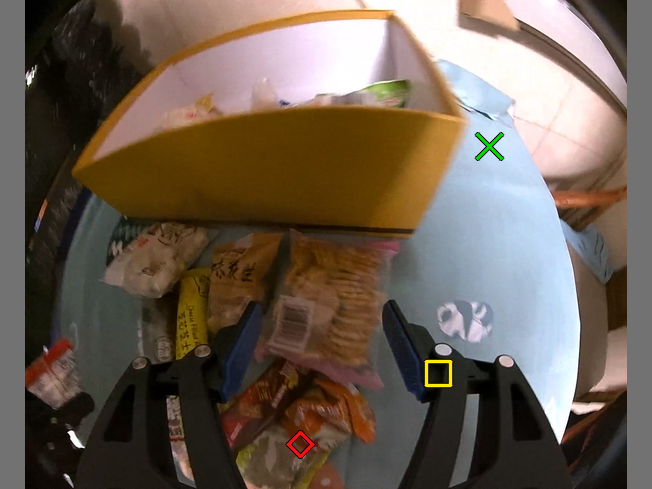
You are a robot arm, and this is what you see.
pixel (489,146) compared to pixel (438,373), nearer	pixel (438,373)
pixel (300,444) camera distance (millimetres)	108
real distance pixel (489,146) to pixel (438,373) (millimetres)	266
